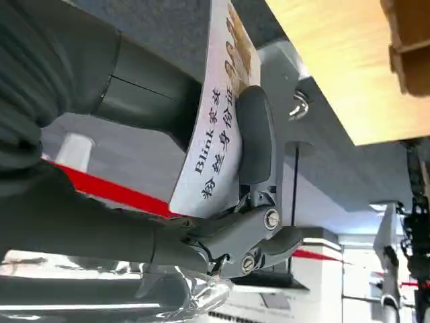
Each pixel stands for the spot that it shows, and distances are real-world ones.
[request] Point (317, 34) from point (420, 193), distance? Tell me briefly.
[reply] Straight line: 1.91 metres.
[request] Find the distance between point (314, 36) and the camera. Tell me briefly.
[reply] Somewhere near 0.32 metres.
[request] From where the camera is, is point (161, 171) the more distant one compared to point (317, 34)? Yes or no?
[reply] yes
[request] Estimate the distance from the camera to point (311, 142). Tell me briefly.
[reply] Depth: 2.19 metres.
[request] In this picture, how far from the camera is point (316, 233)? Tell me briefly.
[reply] 5.43 metres.
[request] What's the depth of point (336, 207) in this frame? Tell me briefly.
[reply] Somewhere near 3.84 metres.
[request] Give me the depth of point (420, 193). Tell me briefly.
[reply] Point (420, 193) sits about 1.75 metres away.
